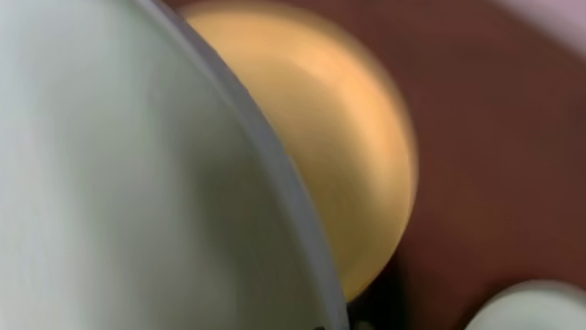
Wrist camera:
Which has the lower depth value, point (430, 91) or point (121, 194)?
Looks like point (121, 194).
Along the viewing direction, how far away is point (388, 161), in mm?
That's 330 mm.
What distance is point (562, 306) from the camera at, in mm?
334 mm or so.
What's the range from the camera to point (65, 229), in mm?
Around 149 mm.
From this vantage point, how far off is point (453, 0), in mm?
About 485 mm from the camera.
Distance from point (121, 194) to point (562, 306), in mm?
About 320 mm.
